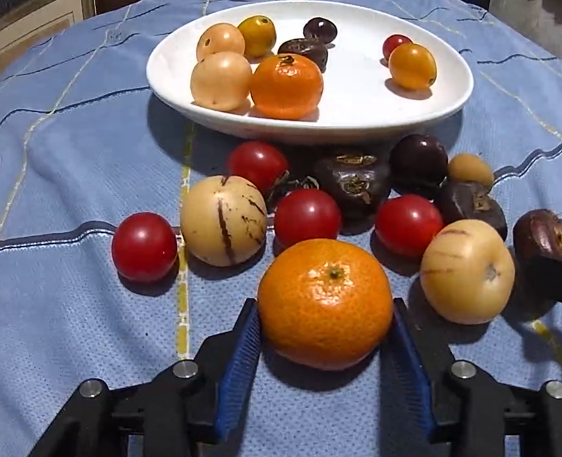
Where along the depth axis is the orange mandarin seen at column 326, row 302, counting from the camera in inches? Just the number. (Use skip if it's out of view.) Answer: 3.8
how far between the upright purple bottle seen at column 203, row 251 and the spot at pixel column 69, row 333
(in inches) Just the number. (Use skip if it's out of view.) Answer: skip
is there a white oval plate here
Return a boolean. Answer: true
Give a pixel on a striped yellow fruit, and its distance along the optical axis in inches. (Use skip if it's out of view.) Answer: column 222, row 220, 5.1 inches
